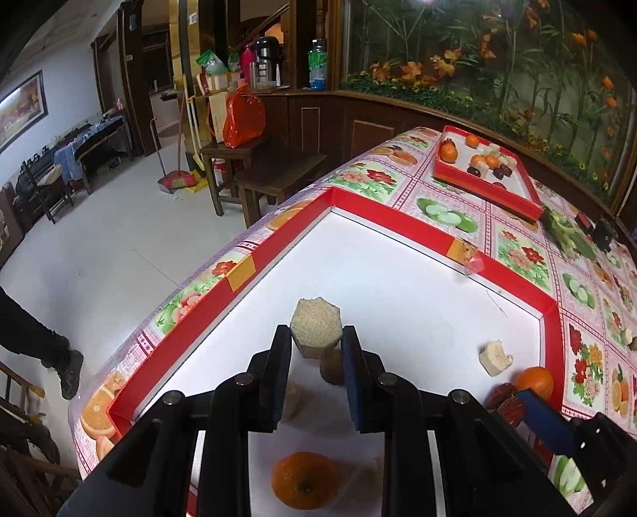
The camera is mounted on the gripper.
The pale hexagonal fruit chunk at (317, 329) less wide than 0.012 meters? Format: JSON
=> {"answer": false}
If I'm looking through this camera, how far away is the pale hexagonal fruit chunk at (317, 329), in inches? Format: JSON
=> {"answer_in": 4.4}
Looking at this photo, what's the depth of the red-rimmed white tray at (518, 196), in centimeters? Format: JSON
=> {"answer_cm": 26.6}
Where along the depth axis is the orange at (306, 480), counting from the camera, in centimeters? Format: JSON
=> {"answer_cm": 7.8}
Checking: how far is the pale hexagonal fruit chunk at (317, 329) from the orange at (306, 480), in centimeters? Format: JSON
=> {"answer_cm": 7.3}
